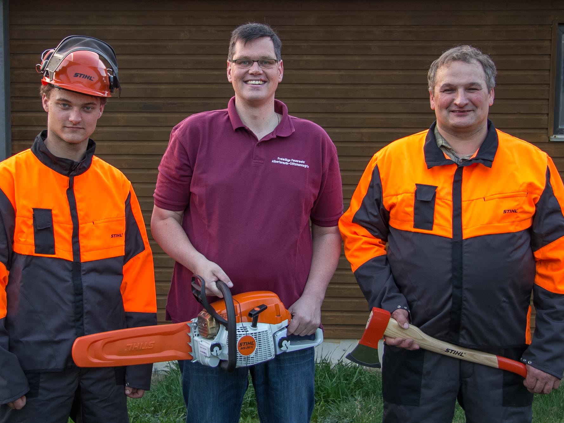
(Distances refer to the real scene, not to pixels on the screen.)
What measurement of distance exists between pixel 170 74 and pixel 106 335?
3482mm

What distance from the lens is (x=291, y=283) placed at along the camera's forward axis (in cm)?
255

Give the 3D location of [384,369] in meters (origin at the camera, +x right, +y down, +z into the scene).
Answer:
(0.46, 0.70, 2.62)

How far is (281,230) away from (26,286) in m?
1.05

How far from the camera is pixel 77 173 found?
247 cm

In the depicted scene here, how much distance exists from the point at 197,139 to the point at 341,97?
119 inches

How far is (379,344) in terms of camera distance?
215 inches

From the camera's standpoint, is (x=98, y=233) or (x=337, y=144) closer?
(x=98, y=233)

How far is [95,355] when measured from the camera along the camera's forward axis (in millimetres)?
2294

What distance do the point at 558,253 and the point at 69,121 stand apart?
2099mm

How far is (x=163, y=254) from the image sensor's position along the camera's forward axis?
5.47 metres

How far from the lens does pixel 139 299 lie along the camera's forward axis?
259cm

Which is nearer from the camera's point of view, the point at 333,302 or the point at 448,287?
the point at 448,287

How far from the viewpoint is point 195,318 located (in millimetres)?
2379

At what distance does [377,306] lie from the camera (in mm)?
2498

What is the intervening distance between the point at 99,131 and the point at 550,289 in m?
4.14

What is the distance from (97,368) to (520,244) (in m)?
1.82

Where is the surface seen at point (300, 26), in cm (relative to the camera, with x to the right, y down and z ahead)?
(16, -164, 524)

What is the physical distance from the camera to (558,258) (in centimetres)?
243

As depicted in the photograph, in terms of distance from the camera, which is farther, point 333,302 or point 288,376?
point 333,302

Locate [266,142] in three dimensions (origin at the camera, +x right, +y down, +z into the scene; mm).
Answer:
(-68, -300, 2542)
